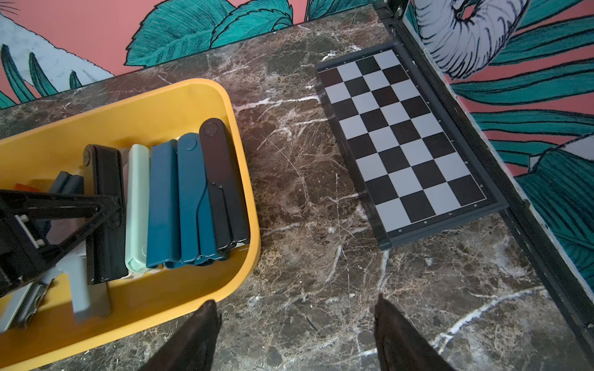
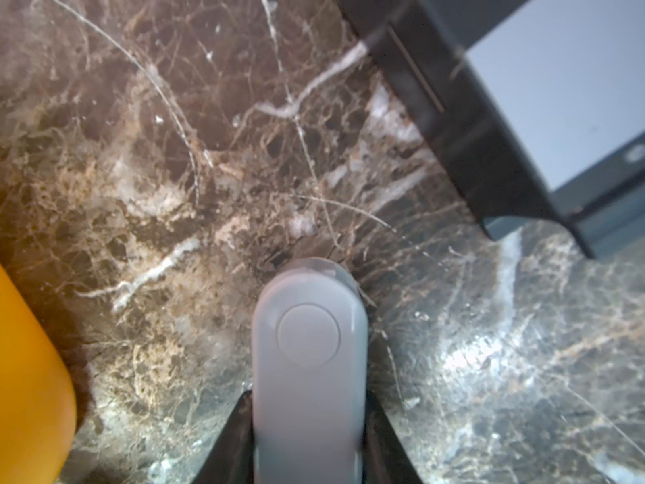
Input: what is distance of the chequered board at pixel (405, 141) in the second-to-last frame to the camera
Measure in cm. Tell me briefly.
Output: 24.8 centimeters, roughly.
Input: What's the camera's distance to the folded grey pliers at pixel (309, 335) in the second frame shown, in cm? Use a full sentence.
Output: The camera is 6.9 centimeters from the folded grey pliers at pixel (309, 335) in the second frame shown.
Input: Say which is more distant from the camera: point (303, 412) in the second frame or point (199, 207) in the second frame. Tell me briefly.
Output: Looks like point (199, 207) in the second frame.
